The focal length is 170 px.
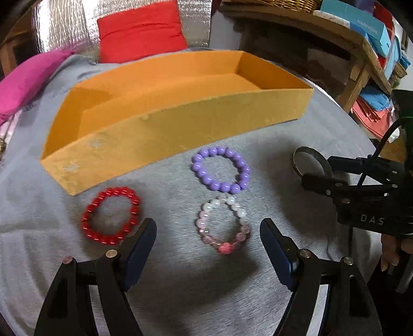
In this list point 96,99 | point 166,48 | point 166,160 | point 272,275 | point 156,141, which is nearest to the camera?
point 272,275

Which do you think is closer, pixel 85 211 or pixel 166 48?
pixel 85 211

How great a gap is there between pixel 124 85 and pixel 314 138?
34.2 centimetres

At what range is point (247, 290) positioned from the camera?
0.325ft

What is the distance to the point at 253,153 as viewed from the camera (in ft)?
0.61

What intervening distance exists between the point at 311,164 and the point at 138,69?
0.32 meters

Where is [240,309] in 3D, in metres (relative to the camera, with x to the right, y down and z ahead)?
(0.027, 0.108, 0.089)

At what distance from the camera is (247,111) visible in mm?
176

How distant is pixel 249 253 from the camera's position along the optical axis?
118mm

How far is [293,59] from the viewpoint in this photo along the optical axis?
25.57 inches

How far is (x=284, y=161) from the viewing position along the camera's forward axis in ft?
0.59

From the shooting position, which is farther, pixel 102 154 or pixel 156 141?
pixel 156 141

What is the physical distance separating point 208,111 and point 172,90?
16.0 centimetres

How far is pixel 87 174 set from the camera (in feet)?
0.43

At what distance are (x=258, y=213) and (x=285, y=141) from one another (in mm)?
117

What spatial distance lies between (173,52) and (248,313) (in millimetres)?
736

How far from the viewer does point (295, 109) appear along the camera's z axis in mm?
218

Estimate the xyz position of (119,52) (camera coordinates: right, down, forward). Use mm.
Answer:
(-366, -498, 493)

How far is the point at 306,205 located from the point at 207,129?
13.2cm

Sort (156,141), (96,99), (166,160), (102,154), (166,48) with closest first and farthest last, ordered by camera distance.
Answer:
(102,154)
(156,141)
(166,160)
(96,99)
(166,48)

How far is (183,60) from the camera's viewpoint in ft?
0.89

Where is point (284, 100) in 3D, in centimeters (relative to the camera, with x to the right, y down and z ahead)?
(10.3, -9.1, 18.8)

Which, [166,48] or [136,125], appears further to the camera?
[166,48]
